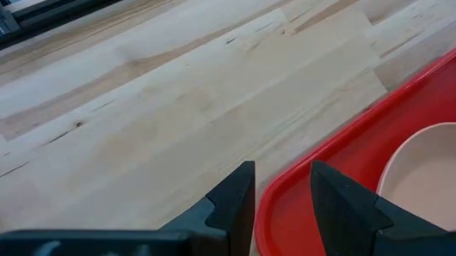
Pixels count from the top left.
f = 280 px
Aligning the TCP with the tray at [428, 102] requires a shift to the right.
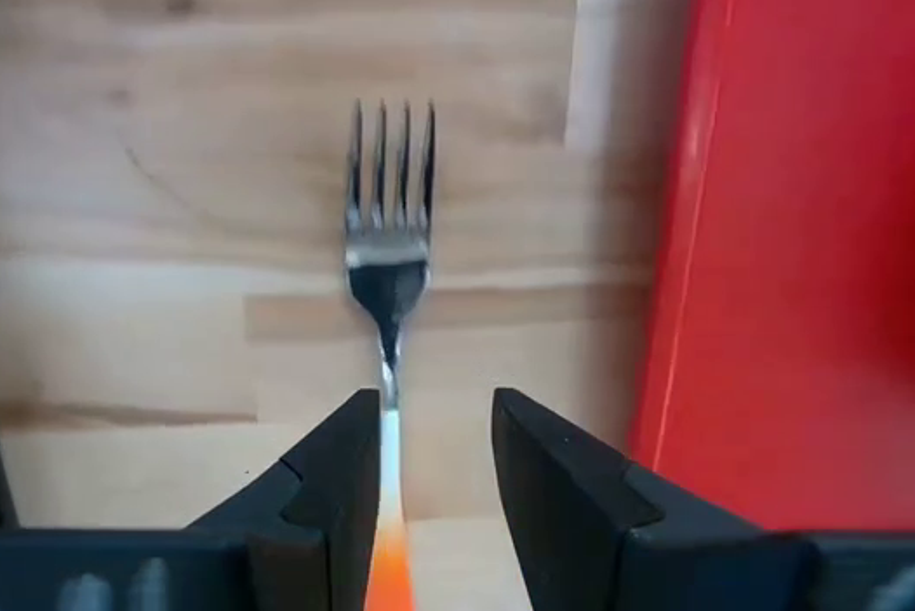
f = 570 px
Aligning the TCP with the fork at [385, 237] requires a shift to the left.
